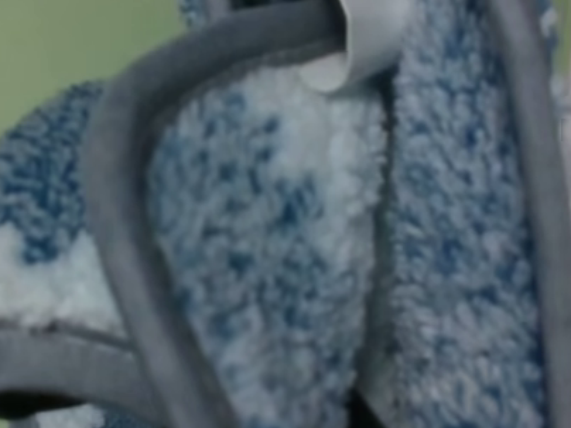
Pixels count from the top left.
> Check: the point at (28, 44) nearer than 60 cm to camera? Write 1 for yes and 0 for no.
1
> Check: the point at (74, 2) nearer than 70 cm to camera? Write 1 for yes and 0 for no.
1
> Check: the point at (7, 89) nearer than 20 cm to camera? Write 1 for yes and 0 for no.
0
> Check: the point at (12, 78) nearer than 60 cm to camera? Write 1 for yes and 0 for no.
1
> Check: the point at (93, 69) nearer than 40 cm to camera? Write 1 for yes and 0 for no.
1
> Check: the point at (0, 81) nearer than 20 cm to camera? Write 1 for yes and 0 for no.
0
